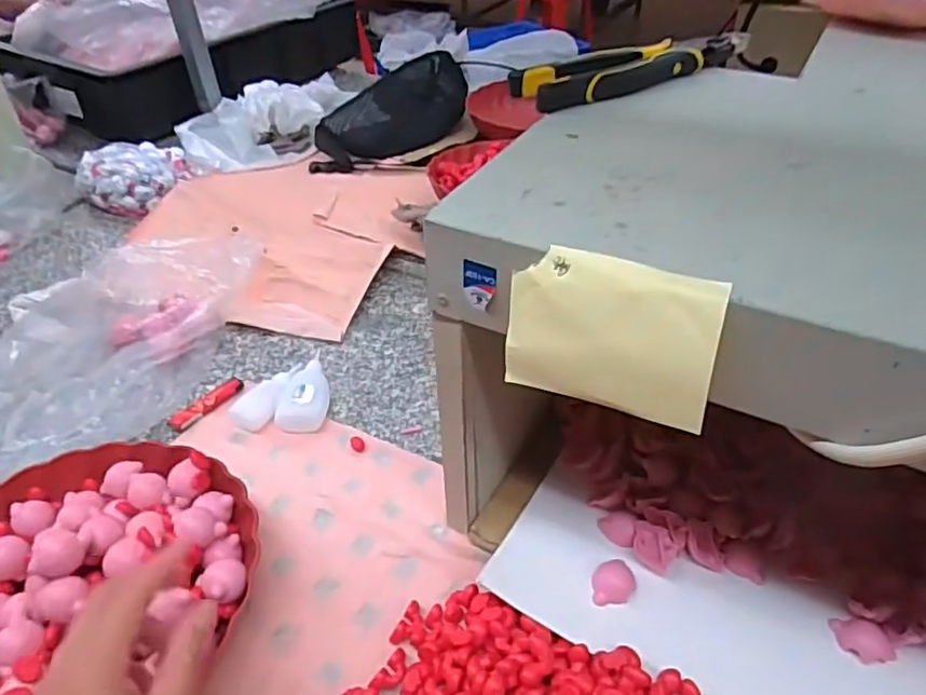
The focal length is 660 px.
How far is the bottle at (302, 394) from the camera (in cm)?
63.3
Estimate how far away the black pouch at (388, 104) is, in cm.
111.3
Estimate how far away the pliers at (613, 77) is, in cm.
47.8
